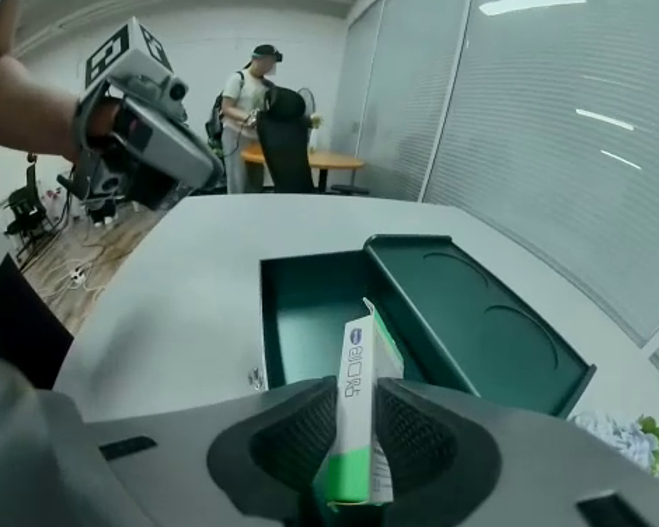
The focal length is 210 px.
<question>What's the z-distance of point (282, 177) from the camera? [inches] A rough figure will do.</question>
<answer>About 42 in.</answer>
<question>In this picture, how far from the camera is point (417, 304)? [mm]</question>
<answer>Somewhere near 168 mm.</answer>
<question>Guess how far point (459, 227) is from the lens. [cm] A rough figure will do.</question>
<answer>Roughly 59 cm.</answer>
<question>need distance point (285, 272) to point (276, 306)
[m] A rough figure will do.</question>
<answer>Around 0.04 m, point to point.</answer>
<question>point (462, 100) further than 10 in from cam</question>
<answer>Yes.</answer>
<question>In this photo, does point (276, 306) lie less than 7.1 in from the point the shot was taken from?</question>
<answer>No.</answer>
